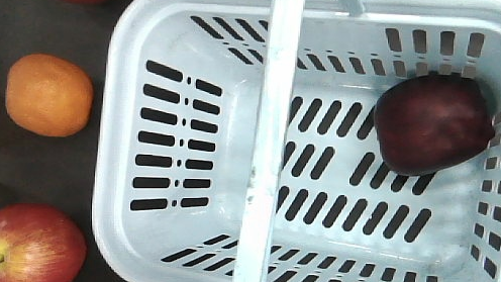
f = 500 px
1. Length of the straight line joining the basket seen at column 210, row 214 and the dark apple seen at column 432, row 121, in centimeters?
I'd say 20.8 centimeters.
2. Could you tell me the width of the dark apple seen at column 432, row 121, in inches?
I'd say 2.9 inches.
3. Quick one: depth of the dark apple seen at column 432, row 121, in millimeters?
339 millimeters from the camera.
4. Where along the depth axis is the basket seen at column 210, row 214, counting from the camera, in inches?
That's 17.5 inches.
